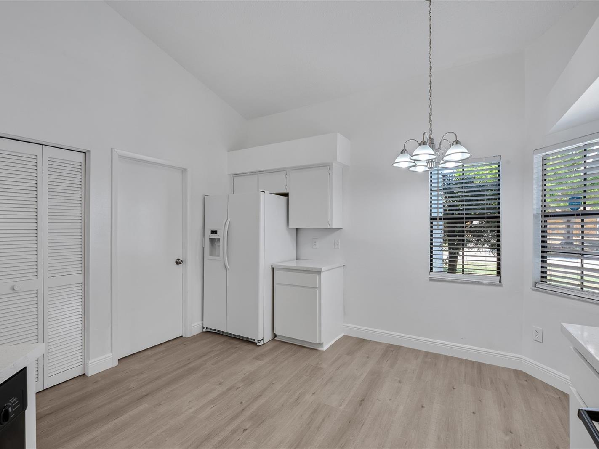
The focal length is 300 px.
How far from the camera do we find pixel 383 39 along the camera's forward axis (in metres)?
2.80

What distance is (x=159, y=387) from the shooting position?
8.38 feet

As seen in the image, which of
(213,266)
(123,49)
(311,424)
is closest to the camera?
(311,424)

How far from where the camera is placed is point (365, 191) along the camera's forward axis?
141 inches

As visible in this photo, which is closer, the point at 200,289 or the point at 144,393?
the point at 144,393

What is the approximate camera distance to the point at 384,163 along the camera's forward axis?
345 cm

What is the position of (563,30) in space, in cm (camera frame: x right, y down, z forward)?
(214, -158, 237)

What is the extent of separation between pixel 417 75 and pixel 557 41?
120 cm

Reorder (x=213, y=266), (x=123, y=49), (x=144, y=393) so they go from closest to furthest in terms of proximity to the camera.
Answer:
(x=144, y=393), (x=123, y=49), (x=213, y=266)

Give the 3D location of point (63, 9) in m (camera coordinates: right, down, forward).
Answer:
(-1.94, -1.78, 2.56)

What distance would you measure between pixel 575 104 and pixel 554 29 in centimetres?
103

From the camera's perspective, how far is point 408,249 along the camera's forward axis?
3289 mm

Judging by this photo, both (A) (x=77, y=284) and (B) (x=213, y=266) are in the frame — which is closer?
(A) (x=77, y=284)

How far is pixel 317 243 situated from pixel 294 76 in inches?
80.2

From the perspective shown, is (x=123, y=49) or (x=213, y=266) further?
(x=213, y=266)

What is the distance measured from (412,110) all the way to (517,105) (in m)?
0.97

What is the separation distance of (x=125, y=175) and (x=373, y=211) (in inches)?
106

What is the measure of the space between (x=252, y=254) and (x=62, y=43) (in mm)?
2488

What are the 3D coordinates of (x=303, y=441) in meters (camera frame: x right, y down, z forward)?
(0.03, 1.36, 1.89)

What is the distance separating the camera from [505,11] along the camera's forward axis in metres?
2.34

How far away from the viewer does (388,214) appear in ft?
11.2

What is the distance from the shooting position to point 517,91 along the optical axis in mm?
2742

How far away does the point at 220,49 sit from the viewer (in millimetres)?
3276
